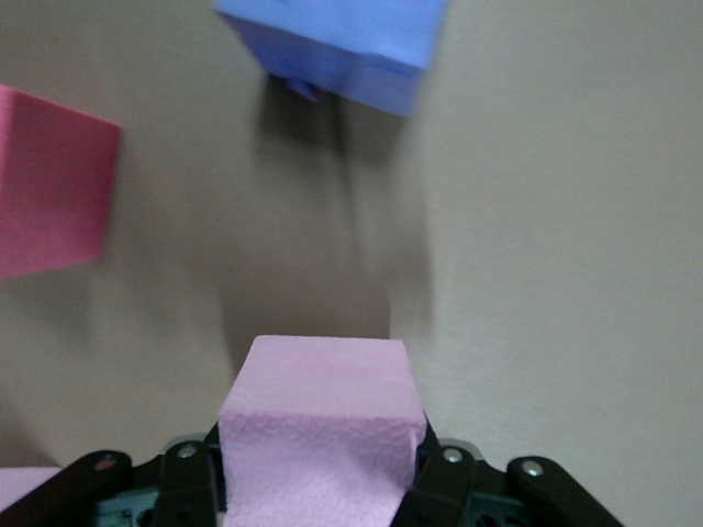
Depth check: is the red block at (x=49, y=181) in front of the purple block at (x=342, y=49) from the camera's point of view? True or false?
False
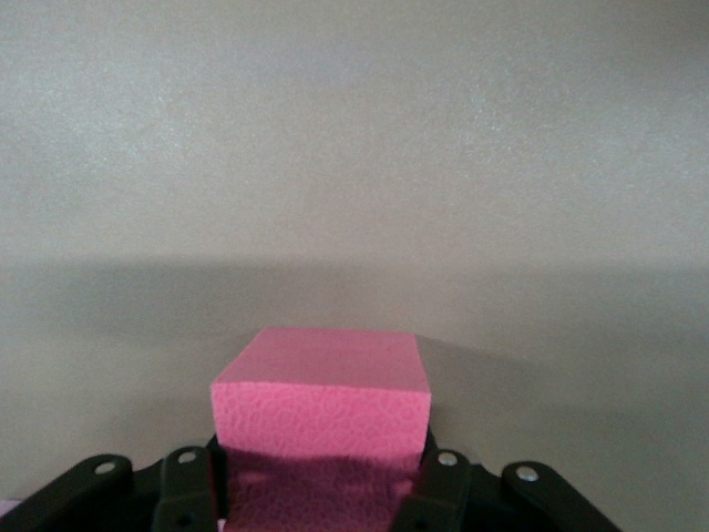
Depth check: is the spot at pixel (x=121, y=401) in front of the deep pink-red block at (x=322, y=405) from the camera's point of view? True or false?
False
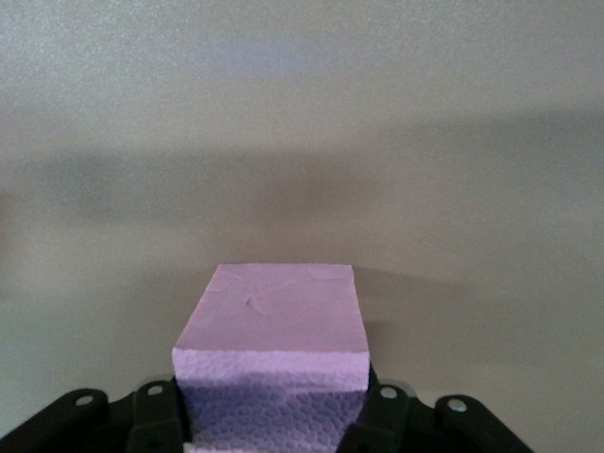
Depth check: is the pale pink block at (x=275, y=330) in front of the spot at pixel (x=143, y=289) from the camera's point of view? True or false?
True
